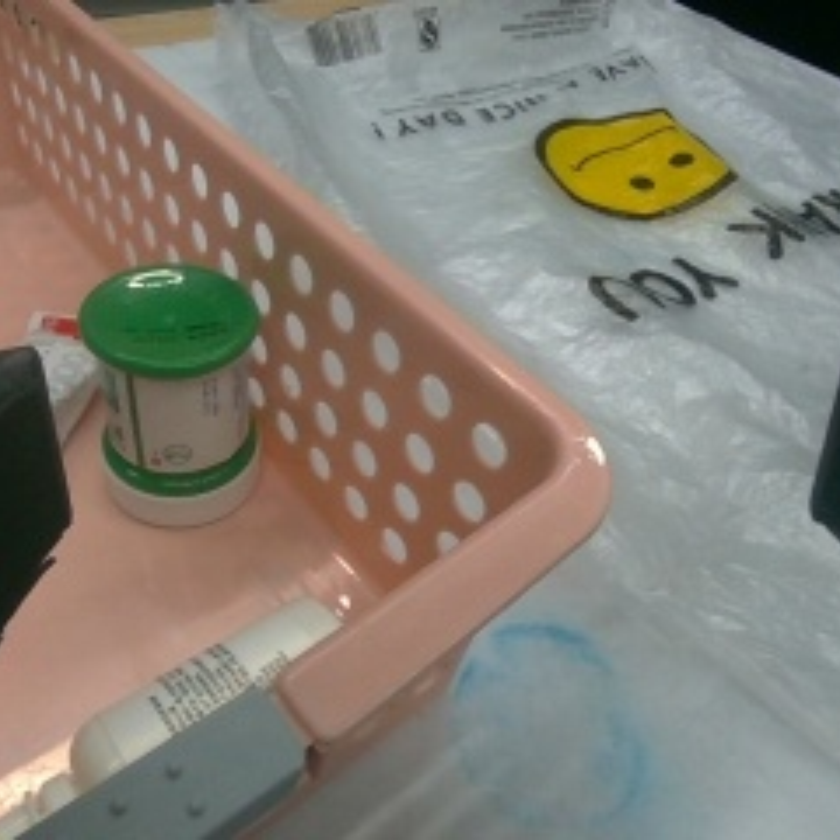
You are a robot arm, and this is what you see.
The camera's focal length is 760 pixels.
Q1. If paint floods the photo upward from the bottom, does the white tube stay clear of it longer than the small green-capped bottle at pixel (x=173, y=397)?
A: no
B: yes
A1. A: no

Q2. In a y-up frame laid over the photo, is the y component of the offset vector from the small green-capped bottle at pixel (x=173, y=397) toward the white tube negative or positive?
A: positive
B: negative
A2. B: negative

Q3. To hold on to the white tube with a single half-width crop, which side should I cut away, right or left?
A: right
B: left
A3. A: right

